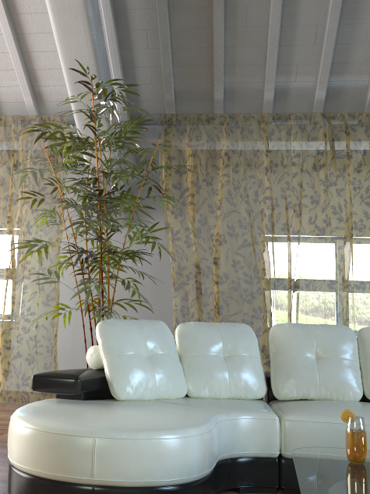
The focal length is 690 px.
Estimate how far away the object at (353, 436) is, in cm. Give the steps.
Endpoints: (350, 410), (358, 463)
Real size ≈ 20.3 cm
Apparent size = √((358 − 350)² + (463 − 410)²) = 54 px
Depth = focal length × real size ÷ apparent size = 690 × 20.3 ÷ 54 = 259.4 cm
